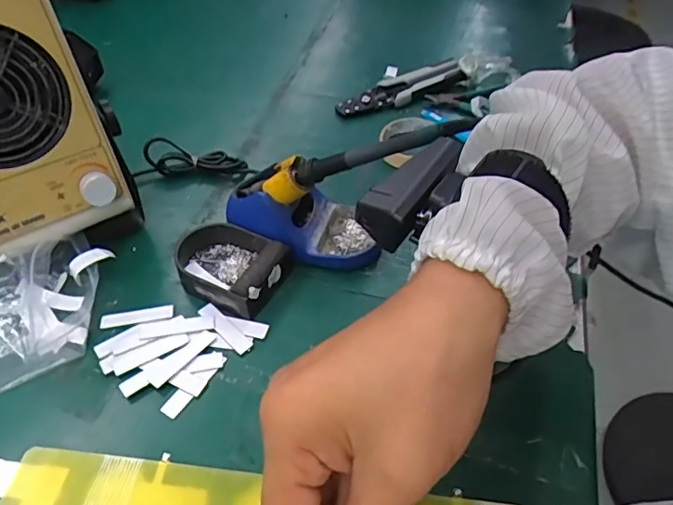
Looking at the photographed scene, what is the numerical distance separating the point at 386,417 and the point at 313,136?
1.714ft

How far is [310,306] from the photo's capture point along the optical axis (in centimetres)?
49.7

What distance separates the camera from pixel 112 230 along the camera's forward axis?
0.539 meters

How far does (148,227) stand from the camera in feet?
1.887

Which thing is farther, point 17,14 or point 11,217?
point 11,217

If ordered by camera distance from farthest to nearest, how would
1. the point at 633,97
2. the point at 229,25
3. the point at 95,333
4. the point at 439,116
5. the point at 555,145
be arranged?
1. the point at 229,25
2. the point at 439,116
3. the point at 95,333
4. the point at 633,97
5. the point at 555,145

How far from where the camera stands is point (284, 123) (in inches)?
26.56

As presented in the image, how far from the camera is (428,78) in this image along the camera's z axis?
0.728 m

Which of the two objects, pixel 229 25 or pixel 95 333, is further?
pixel 229 25

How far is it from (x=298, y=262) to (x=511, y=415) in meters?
0.231

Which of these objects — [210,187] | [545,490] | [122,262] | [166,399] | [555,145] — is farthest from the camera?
[210,187]

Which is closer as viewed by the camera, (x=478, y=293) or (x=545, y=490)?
(x=478, y=293)

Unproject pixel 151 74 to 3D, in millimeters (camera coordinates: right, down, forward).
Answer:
(-267, -257, 777)

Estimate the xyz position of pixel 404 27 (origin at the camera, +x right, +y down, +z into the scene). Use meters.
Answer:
(0.114, -0.380, 0.908)

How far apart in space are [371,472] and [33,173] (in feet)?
1.323

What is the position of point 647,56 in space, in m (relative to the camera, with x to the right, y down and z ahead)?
(0.190, -0.120, 0.329)

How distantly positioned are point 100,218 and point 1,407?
0.584ft

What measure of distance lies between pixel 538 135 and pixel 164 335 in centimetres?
34.8

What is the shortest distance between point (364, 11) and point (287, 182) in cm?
57.9

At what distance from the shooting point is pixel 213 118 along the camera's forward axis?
73.6 centimetres

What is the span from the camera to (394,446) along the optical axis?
0.616ft

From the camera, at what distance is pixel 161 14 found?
2.759 ft

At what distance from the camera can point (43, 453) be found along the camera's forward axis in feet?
0.858
